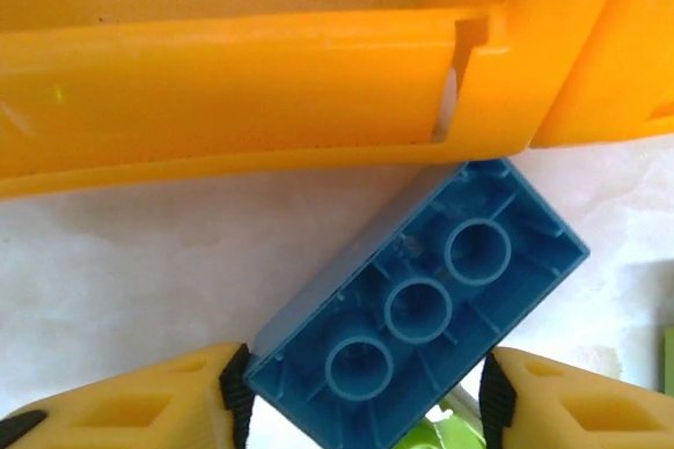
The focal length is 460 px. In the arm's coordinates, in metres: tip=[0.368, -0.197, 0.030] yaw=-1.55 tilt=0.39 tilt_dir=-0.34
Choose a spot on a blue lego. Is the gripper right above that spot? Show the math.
Blue lego: pixel (467, 249)
Where the gripper would land: (366, 367)
Error right in the picture ~ 0.019 m
Error up in the picture ~ 0.026 m
Picture right, in the arm's axes = (cos(yaw), sin(yaw)) = (cos(-1.55), sin(-1.55)) = (0.021, -1.000)
Picture up, in the arm's axes = (-sin(yaw), cos(yaw)) = (1.000, 0.021)
Move = error right * picture right + error up * picture up = 0.019 * (0.021, -1.000) + 0.026 * (1.000, 0.021) = (0.026, -0.018) m
Goal = tip + move = (0.368, -0.197) + (0.026, -0.018) = (0.394, -0.215) m
Distance to move = sqrt(0.026**2 + (-0.018)**2) = 0.032 m
Lined up (within 0.02 m)? 0.032 >= 0.02, so no
